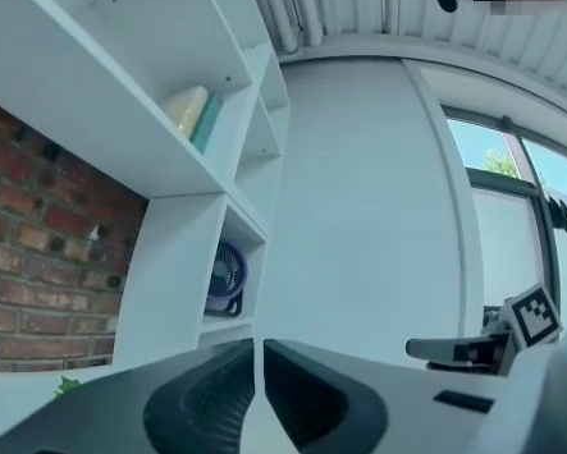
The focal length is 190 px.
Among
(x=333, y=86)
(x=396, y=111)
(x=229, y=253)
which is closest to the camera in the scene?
(x=229, y=253)

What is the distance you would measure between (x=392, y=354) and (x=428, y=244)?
435 millimetres

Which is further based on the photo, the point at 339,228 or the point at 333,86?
the point at 333,86

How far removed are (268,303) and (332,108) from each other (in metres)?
1.11

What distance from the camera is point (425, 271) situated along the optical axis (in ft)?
2.14

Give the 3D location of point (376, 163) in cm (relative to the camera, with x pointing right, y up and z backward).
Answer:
(43.8, 30.0, -86.0)

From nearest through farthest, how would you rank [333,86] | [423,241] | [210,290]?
1. [210,290]
2. [423,241]
3. [333,86]

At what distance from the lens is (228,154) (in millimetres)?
372

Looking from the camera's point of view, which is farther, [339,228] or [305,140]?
[305,140]

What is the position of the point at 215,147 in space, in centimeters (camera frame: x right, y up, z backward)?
(-14.2, 17.4, -38.6)

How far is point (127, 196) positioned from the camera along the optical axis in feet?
1.40

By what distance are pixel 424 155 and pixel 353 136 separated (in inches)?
14.06

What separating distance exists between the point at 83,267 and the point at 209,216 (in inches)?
13.54

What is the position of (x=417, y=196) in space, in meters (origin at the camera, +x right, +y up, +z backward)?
(0.580, 0.138, -0.764)

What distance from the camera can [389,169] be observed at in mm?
835

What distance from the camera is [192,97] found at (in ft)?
1.18

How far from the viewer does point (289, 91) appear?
1196mm

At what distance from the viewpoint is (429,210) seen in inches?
28.83

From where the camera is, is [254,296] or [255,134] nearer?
[254,296]

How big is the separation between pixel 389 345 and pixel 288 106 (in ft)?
3.49

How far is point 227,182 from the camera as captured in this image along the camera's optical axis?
14.05 inches

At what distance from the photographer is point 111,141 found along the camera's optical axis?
0.721 feet

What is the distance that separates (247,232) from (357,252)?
450 mm
